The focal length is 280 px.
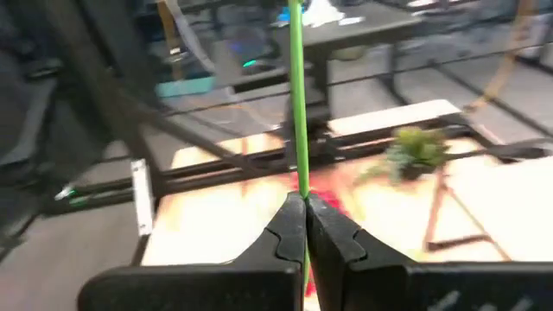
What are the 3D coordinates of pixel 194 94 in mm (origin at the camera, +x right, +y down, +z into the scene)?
(-1036, -706, 3290)

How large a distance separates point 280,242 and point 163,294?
35 millimetres

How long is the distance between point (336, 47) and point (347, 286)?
102.3 centimetres

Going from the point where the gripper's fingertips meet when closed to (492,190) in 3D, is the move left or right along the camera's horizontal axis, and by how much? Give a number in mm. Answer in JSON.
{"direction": "right", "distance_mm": 241}

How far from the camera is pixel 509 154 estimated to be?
0.514 metres

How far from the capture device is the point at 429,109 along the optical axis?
75.6 centimetres

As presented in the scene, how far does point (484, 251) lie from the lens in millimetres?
427

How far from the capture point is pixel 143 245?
1.780ft

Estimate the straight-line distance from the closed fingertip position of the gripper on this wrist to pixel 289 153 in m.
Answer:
0.553

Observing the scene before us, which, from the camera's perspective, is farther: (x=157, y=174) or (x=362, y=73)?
(x=362, y=73)

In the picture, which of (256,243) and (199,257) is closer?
(256,243)

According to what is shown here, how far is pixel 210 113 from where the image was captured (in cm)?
297.9

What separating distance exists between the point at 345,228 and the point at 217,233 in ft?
1.652

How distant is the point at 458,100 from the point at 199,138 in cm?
250.0

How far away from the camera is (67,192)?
0.657 meters

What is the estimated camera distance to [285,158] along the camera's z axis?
0.666 m

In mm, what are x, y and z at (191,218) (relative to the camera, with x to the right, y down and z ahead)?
(-191, 133, 584)

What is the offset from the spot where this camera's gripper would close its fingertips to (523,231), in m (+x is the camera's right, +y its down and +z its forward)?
(0.240, 0.061, 0.180)

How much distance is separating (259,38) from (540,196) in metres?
1.212

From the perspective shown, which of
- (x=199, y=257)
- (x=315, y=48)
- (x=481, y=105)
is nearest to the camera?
(x=199, y=257)

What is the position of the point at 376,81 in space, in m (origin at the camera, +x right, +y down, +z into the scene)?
(0.972, -0.761, 2.918)

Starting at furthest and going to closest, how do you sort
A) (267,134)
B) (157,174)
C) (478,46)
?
1. (478,46)
2. (267,134)
3. (157,174)

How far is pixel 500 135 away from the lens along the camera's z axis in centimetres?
195.6

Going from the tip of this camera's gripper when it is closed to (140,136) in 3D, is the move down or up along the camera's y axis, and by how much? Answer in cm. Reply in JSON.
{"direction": "up", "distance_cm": 5.5}

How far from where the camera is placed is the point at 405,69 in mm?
3039

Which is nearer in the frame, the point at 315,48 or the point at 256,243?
the point at 256,243

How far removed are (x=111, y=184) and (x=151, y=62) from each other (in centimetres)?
280.4
